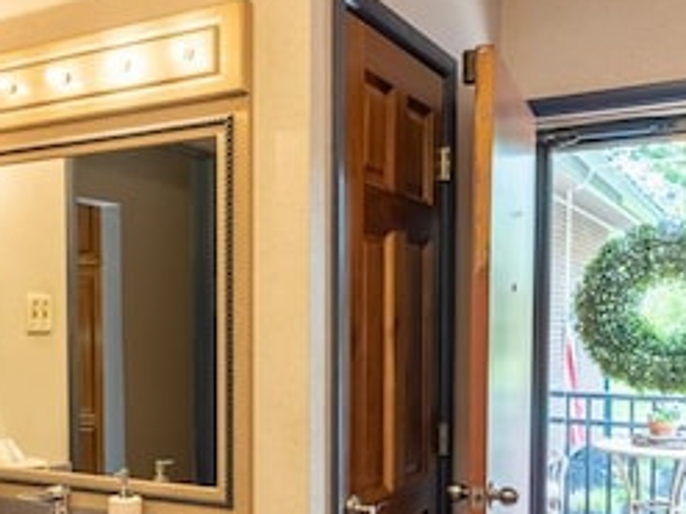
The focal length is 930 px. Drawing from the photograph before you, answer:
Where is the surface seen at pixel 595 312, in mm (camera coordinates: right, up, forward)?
(1143, -280, 4608)

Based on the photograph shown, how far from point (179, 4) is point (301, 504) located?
3.45 feet

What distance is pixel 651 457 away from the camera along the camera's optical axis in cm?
491

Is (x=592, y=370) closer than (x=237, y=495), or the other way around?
(x=237, y=495)

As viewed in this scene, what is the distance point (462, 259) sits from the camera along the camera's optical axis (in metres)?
2.80

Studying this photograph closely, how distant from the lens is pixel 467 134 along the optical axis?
9.39 feet

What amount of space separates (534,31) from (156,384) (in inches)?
72.1

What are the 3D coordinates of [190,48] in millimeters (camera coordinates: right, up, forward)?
(-312, 410, 1903)

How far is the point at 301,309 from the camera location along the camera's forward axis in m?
1.83

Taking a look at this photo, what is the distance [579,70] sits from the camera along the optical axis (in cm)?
313

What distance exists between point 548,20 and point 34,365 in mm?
1966

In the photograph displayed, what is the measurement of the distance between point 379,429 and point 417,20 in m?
1.01

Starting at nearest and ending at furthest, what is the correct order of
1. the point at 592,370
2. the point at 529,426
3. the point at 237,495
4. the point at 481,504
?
the point at 237,495 < the point at 481,504 < the point at 529,426 < the point at 592,370

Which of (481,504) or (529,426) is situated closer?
(481,504)

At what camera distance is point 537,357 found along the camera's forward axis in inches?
127

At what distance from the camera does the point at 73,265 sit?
2105 millimetres

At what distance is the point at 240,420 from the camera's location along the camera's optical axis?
6.09ft

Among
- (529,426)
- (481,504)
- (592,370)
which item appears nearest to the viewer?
(481,504)

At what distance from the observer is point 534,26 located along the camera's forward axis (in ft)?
10.5

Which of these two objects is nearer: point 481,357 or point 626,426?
point 481,357

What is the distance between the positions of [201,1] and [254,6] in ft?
0.42

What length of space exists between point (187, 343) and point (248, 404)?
0.20 meters

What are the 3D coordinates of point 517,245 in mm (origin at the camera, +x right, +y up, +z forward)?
(456, 18, 2668)
